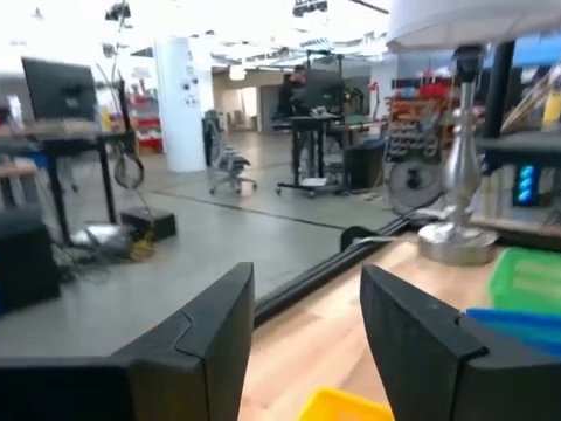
If I'm looking through this camera, how far away is point (351,149) in metres? -> 3.98 m
If I'm looking through this camera, how far away is point (103,111) in metres? -> 3.31 m
If I'm looking through this camera, how far away is point (143,254) in metres? -> 2.95 m
If I'm looking through this camera, how far away is point (149,295) in metres? -> 2.28 m
If I'm looking through this camera, how far away is point (77,143) in metres? -> 2.96 m
If I'm looking through this camera, how far away is point (295,23) in metres? -> 4.84 m
From this vantage point, how far off is point (429,38) in metres? -> 0.60 m
Point (351,149) and point (429,38): distance in metres? -> 3.43 m
